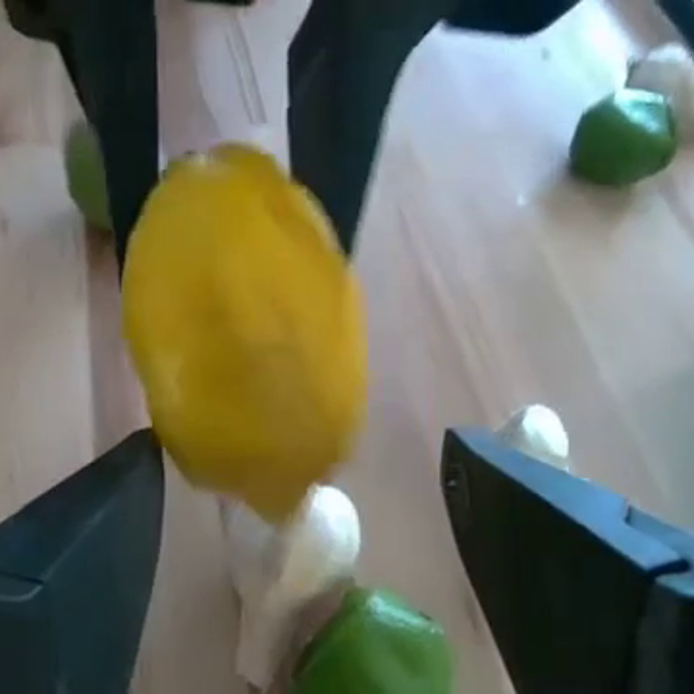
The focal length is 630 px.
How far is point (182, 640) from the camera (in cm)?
20.7
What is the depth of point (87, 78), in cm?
11.1
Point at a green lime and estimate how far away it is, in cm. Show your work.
Pixel: (623, 145)
Endpoints: (623, 89), (623, 184)
Apparent size = 184 - 89 = 95 px
Real size: about 4.8 cm
Distance = focal length * real size / apparent size = 630 * 4.8 / 95 = 31.8 cm
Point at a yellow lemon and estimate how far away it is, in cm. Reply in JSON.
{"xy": [238, 282], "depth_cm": 10.3}
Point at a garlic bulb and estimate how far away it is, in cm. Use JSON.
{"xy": [666, 74], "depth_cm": 34.4}
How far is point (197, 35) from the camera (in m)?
0.373
